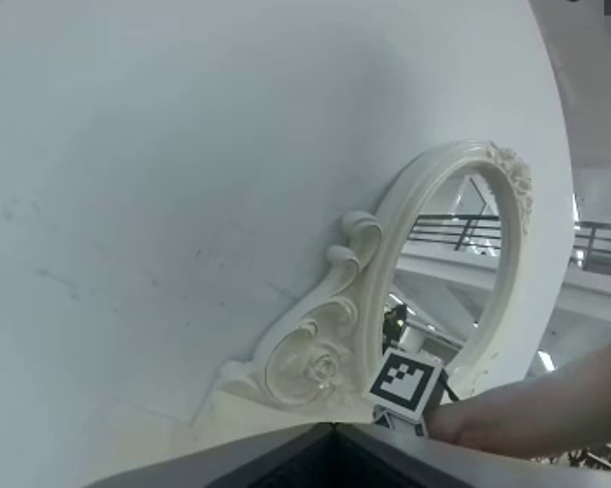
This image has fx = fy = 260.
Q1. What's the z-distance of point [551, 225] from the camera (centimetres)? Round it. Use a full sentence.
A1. The range from the camera to point [551, 225] is 76 cm.

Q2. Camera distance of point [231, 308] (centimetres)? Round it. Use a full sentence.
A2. From the viewpoint of this photo, point [231, 308] is 33 cm away.

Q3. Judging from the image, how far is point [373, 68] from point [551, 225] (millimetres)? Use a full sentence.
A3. The 3D distance between point [373, 68] and point [551, 225] comes to 916 mm.

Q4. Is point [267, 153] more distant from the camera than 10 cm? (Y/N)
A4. Y

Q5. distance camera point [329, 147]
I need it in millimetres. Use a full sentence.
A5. Point [329, 147] appears at a camera distance of 383 mm.

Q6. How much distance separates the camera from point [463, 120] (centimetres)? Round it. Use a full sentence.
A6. In camera coordinates, point [463, 120] has a depth of 49 cm.

